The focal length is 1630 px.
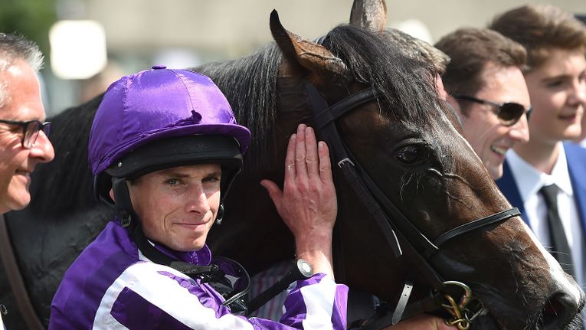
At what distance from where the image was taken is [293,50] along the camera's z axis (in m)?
5.30

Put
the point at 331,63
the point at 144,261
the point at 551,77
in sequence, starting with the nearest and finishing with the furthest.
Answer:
the point at 144,261 → the point at 331,63 → the point at 551,77

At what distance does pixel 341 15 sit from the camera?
2103 inches

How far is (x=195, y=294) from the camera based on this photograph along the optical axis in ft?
14.6

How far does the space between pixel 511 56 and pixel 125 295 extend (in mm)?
4011

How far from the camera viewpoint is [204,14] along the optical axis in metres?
54.9

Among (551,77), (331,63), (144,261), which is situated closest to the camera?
(144,261)

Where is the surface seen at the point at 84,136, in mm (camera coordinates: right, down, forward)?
(-790, -107, 6163)

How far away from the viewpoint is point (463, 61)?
7842 mm

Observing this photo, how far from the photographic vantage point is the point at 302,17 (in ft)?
179

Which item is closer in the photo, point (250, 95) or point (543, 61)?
point (250, 95)

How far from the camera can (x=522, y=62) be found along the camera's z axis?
8.10m

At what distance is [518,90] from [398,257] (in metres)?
2.71

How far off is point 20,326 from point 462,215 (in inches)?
72.9

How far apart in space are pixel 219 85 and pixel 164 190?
3.64 ft

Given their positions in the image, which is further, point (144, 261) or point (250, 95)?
point (250, 95)

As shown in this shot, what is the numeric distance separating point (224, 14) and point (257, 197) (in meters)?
49.5

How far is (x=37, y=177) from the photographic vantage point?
250 inches

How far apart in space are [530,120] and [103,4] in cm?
4653

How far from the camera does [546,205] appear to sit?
829cm

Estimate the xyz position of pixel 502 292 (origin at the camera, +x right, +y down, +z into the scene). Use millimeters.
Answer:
(658, 401, 5097)

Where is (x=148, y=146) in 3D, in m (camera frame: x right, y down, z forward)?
(-0.41, -0.05, 4.63)

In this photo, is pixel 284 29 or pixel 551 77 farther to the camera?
pixel 551 77
